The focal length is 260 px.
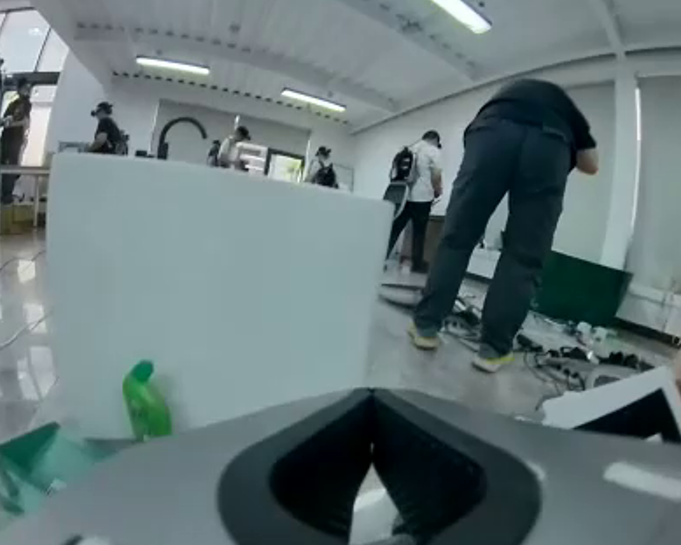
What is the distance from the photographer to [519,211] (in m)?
0.868

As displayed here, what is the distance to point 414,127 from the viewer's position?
4.204 metres

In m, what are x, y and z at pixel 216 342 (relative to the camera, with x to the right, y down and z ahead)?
(-0.252, 0.141, 0.512)

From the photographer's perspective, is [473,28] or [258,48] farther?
[258,48]

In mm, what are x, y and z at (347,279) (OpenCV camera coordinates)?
(16, 16, 606)

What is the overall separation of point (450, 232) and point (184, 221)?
93.0 cm

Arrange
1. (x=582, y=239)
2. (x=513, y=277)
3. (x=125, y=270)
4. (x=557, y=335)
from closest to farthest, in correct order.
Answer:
(x=125, y=270) → (x=513, y=277) → (x=557, y=335) → (x=582, y=239)

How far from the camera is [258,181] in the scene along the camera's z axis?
47.8 cm

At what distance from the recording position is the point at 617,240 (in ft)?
5.502

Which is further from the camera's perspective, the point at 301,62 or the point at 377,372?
the point at 301,62

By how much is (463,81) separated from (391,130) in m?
1.827

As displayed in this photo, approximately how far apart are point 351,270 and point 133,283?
0.437 metres

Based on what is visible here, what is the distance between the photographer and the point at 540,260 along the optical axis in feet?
2.799

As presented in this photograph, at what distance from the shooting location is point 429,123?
3.892m

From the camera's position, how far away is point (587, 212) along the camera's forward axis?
2.035 metres

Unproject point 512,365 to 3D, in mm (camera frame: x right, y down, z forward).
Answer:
(760, 426, 1008)

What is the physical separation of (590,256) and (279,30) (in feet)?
15.334

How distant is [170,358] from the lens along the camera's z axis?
48.0 centimetres

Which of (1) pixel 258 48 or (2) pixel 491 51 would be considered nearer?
(2) pixel 491 51

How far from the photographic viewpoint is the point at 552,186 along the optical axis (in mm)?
772

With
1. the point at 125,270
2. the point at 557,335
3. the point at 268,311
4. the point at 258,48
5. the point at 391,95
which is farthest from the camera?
the point at 391,95

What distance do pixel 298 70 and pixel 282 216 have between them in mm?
4529

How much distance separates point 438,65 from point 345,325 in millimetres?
4082
